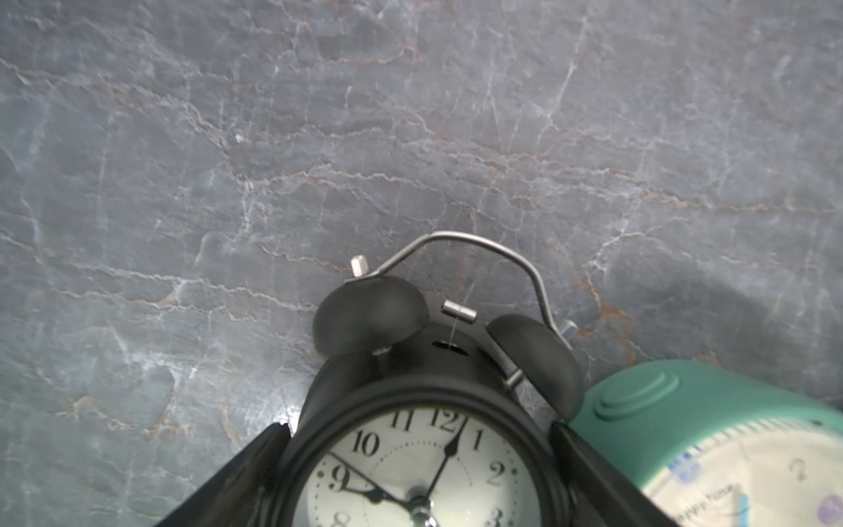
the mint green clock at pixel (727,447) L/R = right
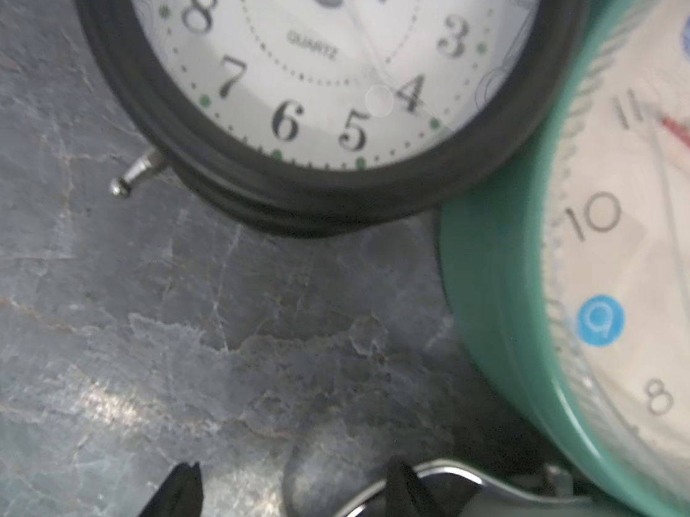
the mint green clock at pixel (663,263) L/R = right
